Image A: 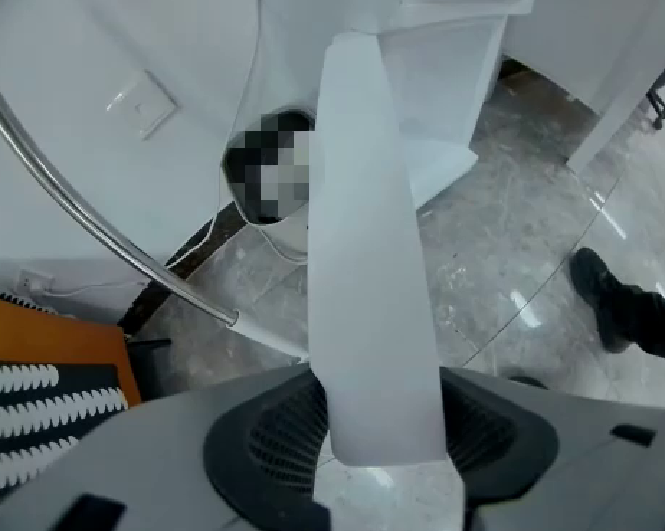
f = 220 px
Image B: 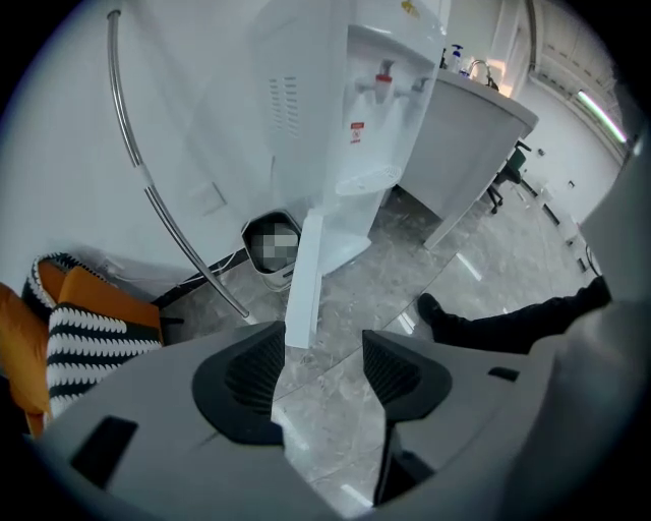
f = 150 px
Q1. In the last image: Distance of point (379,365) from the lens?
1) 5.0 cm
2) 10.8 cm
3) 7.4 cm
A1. 3)

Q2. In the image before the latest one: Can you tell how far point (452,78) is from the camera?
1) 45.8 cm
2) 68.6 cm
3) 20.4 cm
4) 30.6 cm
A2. 4)

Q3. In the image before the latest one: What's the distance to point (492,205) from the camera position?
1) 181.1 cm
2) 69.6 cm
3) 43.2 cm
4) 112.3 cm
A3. 3)

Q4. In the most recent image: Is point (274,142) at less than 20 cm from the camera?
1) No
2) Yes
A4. 1)

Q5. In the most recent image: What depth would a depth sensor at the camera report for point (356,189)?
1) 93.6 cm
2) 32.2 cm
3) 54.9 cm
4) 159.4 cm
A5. 2)

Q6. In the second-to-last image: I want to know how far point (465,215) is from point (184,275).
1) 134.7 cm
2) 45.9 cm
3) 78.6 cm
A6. 3)

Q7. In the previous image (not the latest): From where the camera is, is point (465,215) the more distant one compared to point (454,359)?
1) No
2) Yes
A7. 2)

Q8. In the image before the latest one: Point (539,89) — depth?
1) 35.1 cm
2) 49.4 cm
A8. 2)

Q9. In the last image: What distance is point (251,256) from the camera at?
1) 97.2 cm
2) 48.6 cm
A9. 2)

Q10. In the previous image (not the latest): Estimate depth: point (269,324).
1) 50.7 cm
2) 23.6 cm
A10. 1)

